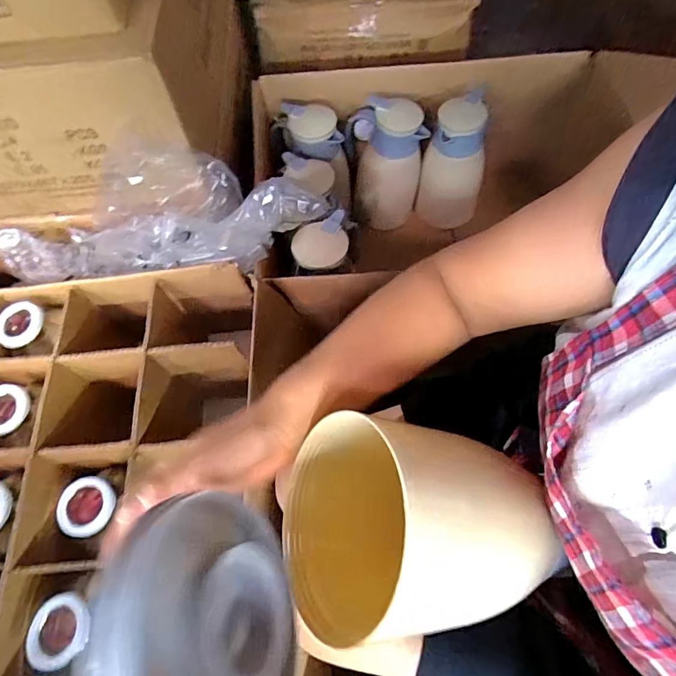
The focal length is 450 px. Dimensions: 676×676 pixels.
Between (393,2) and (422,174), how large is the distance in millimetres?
347

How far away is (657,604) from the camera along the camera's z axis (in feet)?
0.809

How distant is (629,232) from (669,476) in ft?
0.436

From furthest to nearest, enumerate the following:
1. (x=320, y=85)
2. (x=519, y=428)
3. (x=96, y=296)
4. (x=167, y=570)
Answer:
(x=320, y=85), (x=96, y=296), (x=519, y=428), (x=167, y=570)

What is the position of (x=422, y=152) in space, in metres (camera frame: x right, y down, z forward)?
(0.164, -0.362, 0.873)

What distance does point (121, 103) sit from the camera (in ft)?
1.638

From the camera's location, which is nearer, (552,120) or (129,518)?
(129,518)

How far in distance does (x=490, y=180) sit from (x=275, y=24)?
0.581 metres

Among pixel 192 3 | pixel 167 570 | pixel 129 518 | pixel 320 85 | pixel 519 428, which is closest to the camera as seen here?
pixel 167 570

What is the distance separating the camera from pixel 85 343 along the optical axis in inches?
27.36

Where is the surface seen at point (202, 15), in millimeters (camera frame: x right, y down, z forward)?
(-212, -506, 703)

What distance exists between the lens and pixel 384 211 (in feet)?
3.264

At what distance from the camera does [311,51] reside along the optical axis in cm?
94.7

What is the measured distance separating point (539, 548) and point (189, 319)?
55.5 cm

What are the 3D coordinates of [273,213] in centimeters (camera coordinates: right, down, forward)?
(-8.3, -16.0, 57.4)

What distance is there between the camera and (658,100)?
100.3 cm

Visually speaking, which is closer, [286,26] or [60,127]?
[60,127]

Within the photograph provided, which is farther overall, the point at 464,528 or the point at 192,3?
the point at 192,3

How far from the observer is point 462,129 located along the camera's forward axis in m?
0.833

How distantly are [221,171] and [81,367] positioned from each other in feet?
1.040

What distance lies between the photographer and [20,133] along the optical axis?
0.523 meters

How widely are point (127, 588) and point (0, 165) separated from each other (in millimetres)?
577

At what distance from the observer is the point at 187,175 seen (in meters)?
0.594
